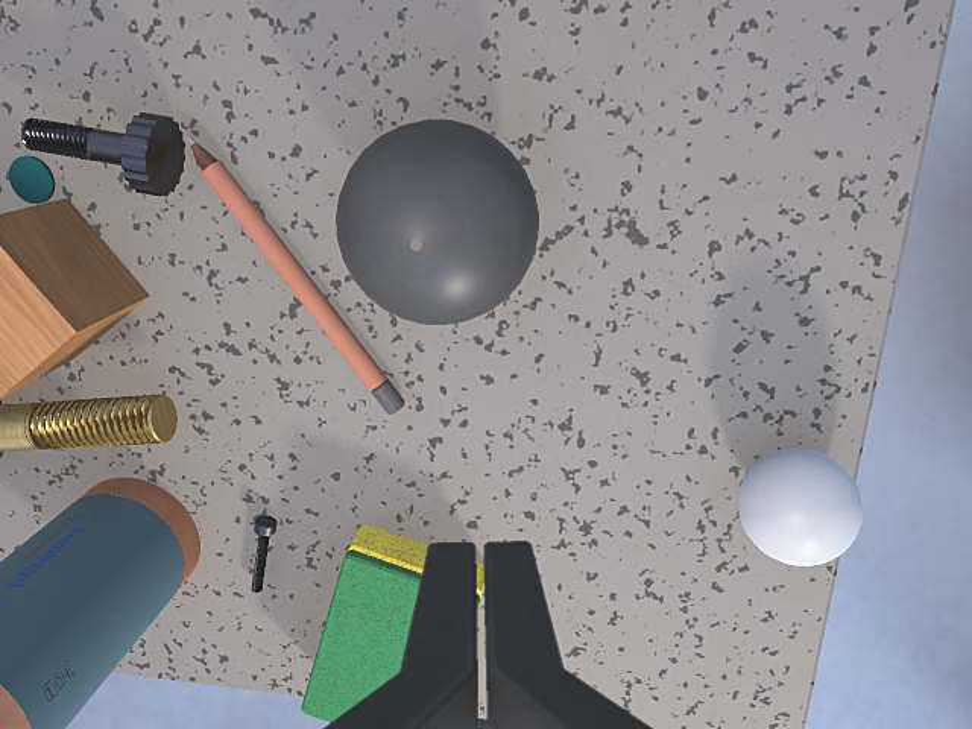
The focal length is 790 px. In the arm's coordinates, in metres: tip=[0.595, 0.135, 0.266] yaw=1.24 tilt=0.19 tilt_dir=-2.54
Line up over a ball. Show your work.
Ball: at (438, 222)
Spot straight below the gripper: (562, 240)
Error right in the image ≈ -0.032 m
Error up in the image ≈ 0.017 m
Image right, in the arm's axes = (cos(yaw), sin(yaw)) = (cos(1.24), sin(1.24)) = (0.325, 0.946)
Image up, in the arm's axes = (-sin(yaw), cos(yaw)) = (-0.946, 0.325)
Move = error right × image right + error up × image up = -0.032 × (0.325, 0.946) + 0.017 × (-0.946, 0.325) = (-0.026, -0.025) m
New position = tip + move = (0.595, 0.135) + (-0.026, -0.025) = (0.569, 0.110) m
Length of the move = √((-0.026)² + (-0.025)²) = 0.036 m
Lined up before moving (within 0.02 m)? 0.036 ≥ 0.02, so no
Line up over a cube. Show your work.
Cube: at (55, 290)
Spot straight below the gripper: (562, 240)
Error right in the image ≈ -0.177 m
Error up in the image ≈ -0.012 m
Image right, in the arm's axes = (cos(yaw), sin(yaw)) = (cos(1.24), sin(1.24)) = (0.325, 0.946)
Image up, in the arm's axes = (-sin(yaw), cos(yaw)) = (-0.946, 0.325)
Move = error right × image right + error up × image up = -0.177 × (0.325, 0.946) + (-0.012) × (-0.946, 0.325) = (-0.046, -0.171) m
New position = tip + move = (0.595, 0.135) + (-0.046, -0.171) = (0.549, -0.036) m
Length of the move = √((-0.046)² + (-0.171)²) = 0.177 m
Lined up before moving (within 0.02 m)? 0.177 ≥ 0.02, so no
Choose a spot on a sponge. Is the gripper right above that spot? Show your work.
Sponge: at (366, 621)
Spot straight below the gripper: (562, 240)
Error right in the image ≈ -0.077 m
Error up in the image ≈ -0.158 m
Image right, in the arm's axes = (cos(yaw), sin(yaw)) = (cos(1.24), sin(1.24)) = (0.325, 0.946)
Image up, in the arm's axes = (-sin(yaw), cos(yaw)) = (-0.946, 0.325)
Move = error right × image right + error up × image up = -0.077 × (0.325, 0.946) + (-0.158) × (-0.946, 0.325) = (0.124, -0.124) m
New position = tip + move = (0.595, 0.135) + (0.124, -0.124) = (0.719, 0.011) m
Length of the move = √(0.124² + (-0.124)²) = 0.175 m
Lined up (within 0.02 m)? 0.175 ≥ 0.02, so no
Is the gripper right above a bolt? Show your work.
Bolt: at (137, 151)
Spot straight below the gripper: (562, 240)
Error right in the image ≈ -0.145 m
Error up in the image ≈ 0.035 m
Image right, in the arm's axes = (cos(yaw), sin(yaw)) = (cos(1.24), sin(1.24)) = (0.325, 0.946)
Image up, in the arm's axes = (-sin(yaw), cos(yaw)) = (-0.946, 0.325)
Move = error right × image right + error up × image up = -0.145 × (0.325, 0.946) + 0.035 × (-0.946, 0.325) = (-0.080, -0.126) m
New position = tip + move = (0.595, 0.135) + (-0.080, -0.126) = (0.515, 0.009) m
Length of the move = √((-0.080)² + (-0.126)²) = 0.149 m
Lined up (within 0.02 m)? 0.149 ≥ 0.02, so no
